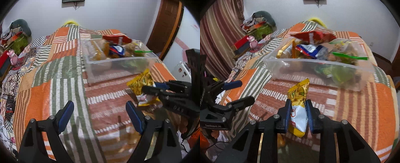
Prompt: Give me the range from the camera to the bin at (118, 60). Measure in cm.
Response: approximately 17.4 cm

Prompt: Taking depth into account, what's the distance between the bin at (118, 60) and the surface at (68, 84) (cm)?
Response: approximately 16.0 cm

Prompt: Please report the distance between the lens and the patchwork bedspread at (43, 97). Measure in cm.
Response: approximately 17.8 cm

